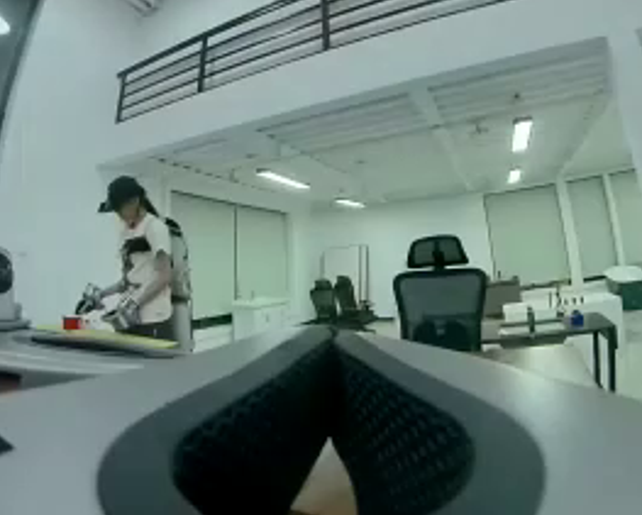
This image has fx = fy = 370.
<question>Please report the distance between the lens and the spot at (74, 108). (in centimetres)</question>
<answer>383 cm</answer>
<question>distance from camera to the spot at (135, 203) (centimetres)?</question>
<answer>202 cm</answer>
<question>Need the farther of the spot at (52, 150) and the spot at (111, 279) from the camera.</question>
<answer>the spot at (111, 279)</answer>
